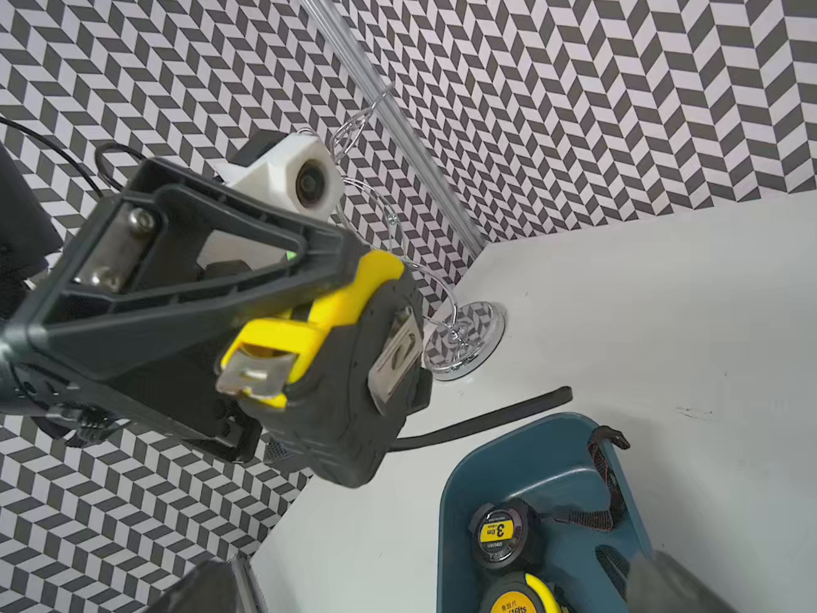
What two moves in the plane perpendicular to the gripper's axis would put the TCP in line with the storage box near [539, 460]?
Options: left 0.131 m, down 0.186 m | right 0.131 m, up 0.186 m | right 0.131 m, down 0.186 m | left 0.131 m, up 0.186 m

right 0.131 m, down 0.186 m

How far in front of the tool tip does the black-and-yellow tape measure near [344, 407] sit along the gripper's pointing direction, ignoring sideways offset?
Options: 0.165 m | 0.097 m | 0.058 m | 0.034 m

0.034 m

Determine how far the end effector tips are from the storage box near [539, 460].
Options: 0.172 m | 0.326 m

0.326 m

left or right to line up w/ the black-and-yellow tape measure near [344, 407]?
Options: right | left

left

